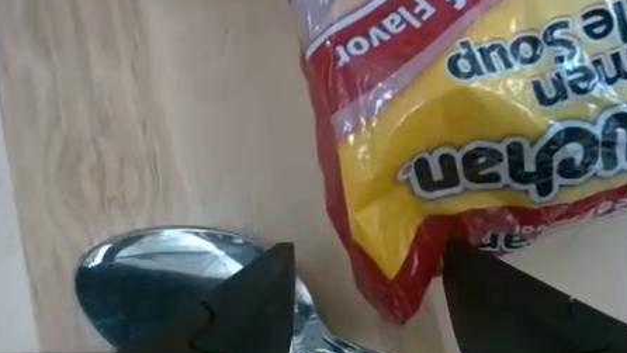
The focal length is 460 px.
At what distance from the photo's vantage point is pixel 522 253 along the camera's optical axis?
0.435ft

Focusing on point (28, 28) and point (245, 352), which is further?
point (28, 28)

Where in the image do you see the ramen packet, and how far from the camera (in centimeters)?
(543, 104), 9.3 centimeters

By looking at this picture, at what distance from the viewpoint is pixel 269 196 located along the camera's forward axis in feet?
0.444

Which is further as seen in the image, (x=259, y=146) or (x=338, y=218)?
(x=259, y=146)

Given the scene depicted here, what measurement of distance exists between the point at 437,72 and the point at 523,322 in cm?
5.1

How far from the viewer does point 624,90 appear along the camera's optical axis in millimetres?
93

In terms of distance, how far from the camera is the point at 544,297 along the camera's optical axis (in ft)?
0.243

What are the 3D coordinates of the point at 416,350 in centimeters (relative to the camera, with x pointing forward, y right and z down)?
(12.8, 2.9, 5.0)

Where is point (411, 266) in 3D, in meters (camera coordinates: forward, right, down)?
(0.104, 0.022, 0.021)

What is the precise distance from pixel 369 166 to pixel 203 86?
6.8 cm

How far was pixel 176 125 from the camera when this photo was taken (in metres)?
0.139

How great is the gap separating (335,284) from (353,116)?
0.183ft

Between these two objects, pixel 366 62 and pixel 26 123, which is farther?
pixel 26 123

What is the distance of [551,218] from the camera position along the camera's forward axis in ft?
0.335

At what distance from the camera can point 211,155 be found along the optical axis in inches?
5.42

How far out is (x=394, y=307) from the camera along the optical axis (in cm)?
10.7

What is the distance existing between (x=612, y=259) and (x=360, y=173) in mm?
91
